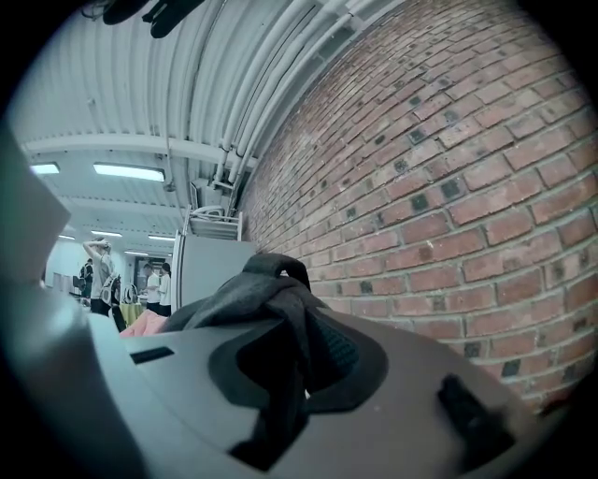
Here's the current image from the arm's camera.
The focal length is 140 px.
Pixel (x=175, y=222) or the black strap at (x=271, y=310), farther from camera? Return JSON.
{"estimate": "pixel (x=175, y=222)"}
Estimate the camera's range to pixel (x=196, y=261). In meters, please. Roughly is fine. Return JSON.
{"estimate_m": 0.75}
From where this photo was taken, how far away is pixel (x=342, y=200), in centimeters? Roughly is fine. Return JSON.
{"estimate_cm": 48}
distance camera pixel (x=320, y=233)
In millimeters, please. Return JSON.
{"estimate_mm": 557}
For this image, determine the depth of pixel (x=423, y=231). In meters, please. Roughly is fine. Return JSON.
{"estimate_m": 0.27}
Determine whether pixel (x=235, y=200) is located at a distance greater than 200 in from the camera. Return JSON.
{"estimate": false}
